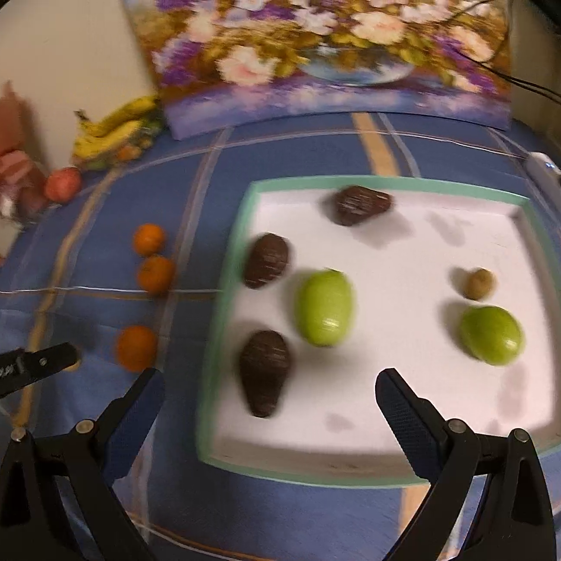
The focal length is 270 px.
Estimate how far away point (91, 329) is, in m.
0.241
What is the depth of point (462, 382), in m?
0.143
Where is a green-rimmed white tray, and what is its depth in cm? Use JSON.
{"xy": [227, 276], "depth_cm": 19.5}
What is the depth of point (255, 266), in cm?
19.6
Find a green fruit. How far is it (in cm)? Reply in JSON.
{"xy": [325, 307], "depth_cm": 15.7}
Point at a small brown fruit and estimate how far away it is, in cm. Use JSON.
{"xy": [479, 283], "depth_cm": 14.9}
